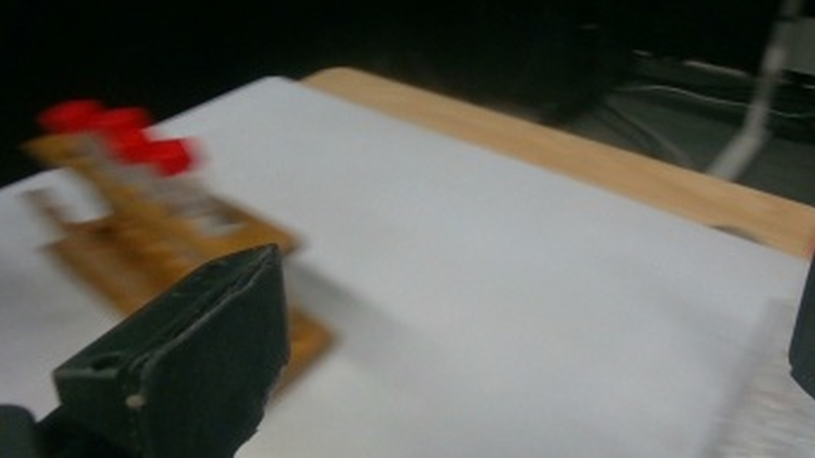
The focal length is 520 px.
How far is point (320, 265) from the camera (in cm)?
37.0
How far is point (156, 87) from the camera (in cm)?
104.1
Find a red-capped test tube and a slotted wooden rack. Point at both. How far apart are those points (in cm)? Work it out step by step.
Red-capped test tube: at (182, 194), depth ≈ 25.0 cm
Slotted wooden rack: at (137, 249), depth ≈ 36.3 cm
Gap in the image plane ≈ 10.4 cm
Depth gap = 36.3 - 25.0 = 11.3 cm
Total distance = √(gap in the image plane² + depth gap²) = √(10.4² + 11.3²) = 15.4 cm
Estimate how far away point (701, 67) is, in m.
2.069
